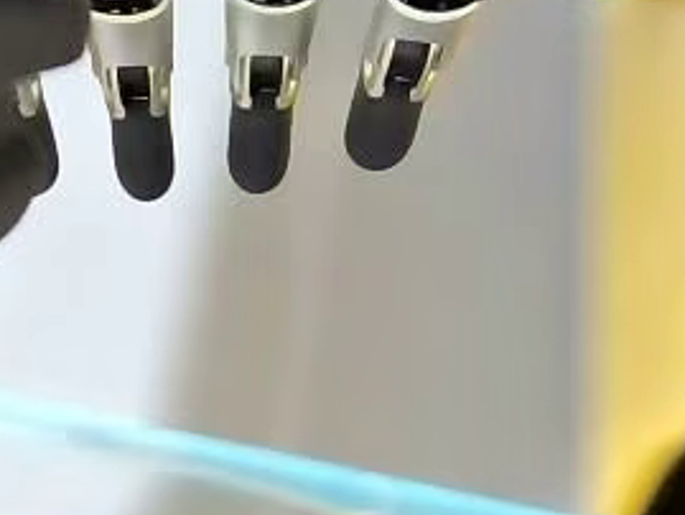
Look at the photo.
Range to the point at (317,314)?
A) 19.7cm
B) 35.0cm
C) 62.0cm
C)
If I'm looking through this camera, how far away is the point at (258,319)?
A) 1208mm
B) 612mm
B)
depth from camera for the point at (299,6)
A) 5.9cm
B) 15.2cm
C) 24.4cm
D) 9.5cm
B)
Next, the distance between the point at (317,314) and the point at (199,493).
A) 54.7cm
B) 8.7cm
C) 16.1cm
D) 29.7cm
C)
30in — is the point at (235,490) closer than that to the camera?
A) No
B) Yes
B)
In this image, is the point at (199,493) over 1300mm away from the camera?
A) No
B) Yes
A)
